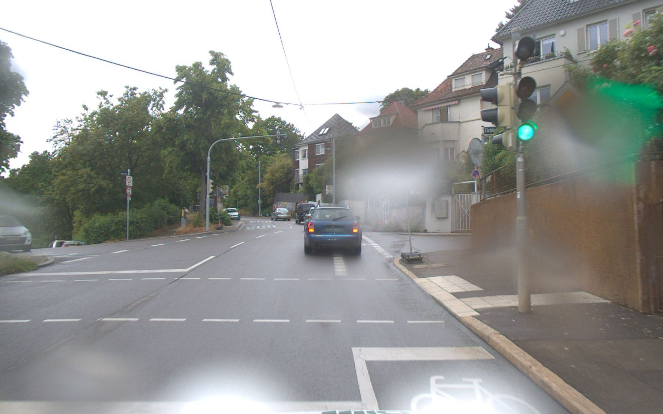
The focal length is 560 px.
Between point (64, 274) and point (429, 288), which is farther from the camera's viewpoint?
point (64, 274)

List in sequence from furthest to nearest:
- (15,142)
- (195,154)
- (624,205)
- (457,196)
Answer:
(195,154), (457,196), (15,142), (624,205)

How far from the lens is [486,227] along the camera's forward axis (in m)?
14.5

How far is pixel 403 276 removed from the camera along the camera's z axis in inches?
461

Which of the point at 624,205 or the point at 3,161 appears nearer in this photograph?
the point at 624,205

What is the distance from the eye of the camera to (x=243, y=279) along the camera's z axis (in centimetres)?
1118

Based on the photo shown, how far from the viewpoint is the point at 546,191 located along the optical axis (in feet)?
34.1

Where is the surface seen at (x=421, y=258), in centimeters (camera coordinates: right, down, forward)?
(213, 132, 1402)

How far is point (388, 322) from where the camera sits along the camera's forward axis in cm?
722

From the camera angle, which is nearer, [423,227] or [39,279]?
[39,279]

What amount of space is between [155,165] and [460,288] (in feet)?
107

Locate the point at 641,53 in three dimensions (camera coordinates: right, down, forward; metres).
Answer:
(4.07, -1.91, 7.45)

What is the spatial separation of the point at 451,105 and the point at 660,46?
140 ft

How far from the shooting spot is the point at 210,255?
1593 cm

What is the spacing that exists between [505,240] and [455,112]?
3734 cm

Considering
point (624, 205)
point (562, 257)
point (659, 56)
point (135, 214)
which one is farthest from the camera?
point (135, 214)

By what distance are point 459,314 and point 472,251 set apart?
297 inches

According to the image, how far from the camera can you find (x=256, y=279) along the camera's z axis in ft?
37.0

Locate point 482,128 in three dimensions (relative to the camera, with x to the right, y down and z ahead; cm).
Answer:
(1226, -604, 4688)

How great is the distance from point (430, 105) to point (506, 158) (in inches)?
1547

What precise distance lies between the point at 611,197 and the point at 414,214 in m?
23.9

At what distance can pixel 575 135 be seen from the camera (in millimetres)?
10702

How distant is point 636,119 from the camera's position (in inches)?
344
